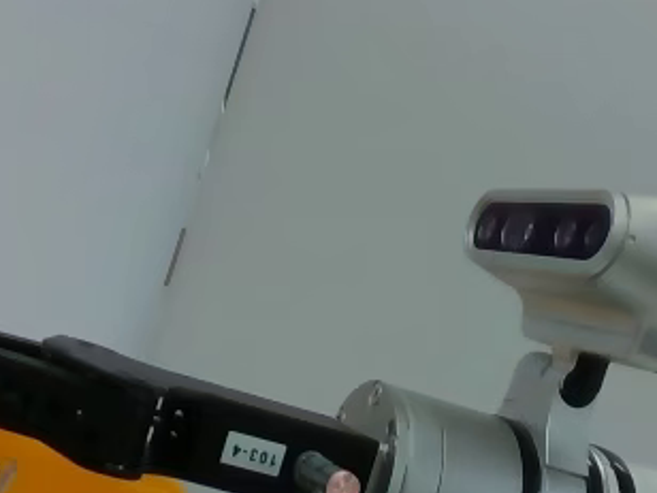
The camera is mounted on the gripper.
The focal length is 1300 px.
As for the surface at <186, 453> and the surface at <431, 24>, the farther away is the surface at <431, 24>.
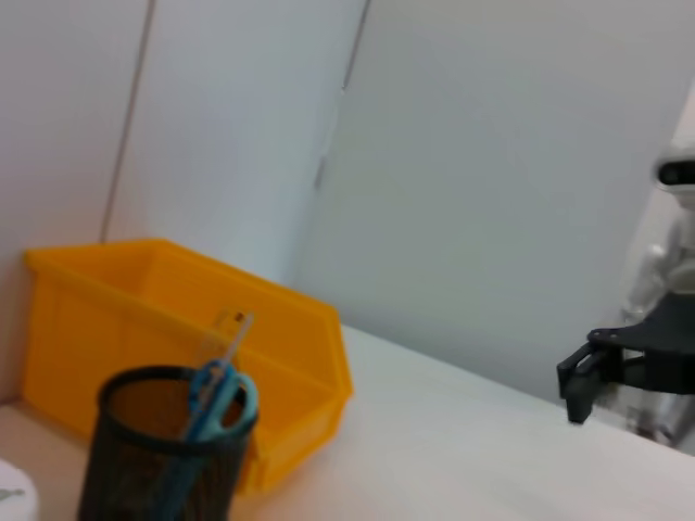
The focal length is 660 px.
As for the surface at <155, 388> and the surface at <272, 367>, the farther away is the surface at <272, 367>.
